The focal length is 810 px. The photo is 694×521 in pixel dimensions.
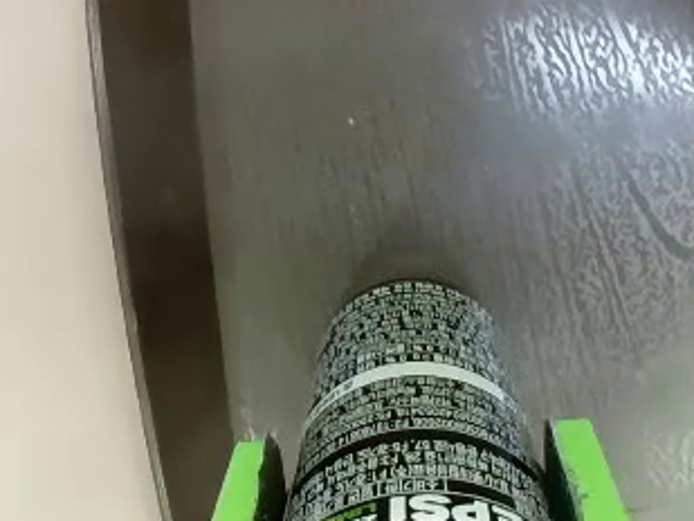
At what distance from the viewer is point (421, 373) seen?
0.145 meters

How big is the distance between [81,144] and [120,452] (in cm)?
10.1

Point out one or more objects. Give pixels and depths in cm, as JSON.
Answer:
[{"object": "brown tray", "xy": [603, 196], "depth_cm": 21.1}, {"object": "Pepsi can", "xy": [412, 423], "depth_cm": 12.7}]

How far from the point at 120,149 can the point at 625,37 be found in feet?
0.428

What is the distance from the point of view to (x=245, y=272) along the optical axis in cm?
22.5

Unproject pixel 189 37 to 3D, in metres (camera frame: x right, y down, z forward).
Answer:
(-0.041, -0.057, 0.202)

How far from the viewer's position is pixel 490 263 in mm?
220

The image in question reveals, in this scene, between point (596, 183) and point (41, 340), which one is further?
point (41, 340)

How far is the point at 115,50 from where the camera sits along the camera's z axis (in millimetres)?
184

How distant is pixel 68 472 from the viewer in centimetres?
25.8

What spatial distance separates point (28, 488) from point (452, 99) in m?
0.192

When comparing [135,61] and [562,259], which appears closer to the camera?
[135,61]

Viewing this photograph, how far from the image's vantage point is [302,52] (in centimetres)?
20.2

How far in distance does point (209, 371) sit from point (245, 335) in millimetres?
15

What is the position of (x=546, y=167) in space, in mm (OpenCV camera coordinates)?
(53, -24, 209)

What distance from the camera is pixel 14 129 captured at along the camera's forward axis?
0.215 metres

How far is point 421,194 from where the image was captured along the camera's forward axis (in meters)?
0.213
